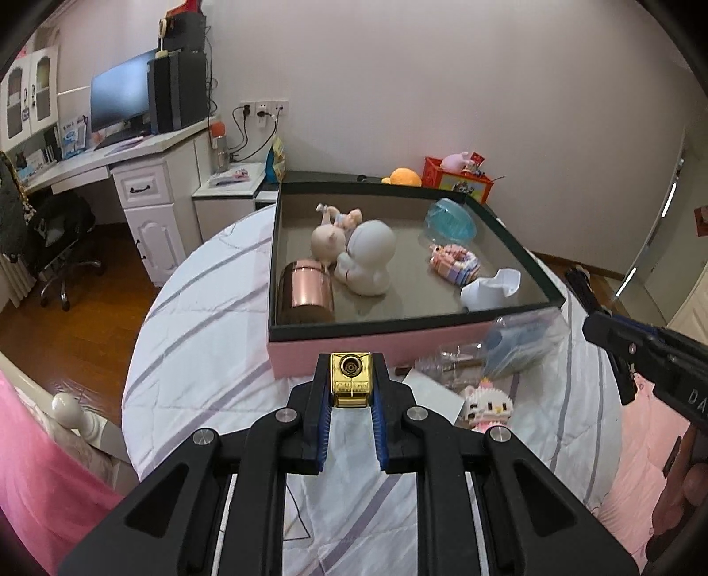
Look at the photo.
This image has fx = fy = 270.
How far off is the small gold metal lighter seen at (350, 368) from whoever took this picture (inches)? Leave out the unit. 3.9
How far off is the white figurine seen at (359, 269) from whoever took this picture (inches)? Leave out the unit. 9.7
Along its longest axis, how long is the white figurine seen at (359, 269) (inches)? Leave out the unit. 2.8
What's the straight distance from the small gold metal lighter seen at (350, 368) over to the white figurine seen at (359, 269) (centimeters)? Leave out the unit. 15.6
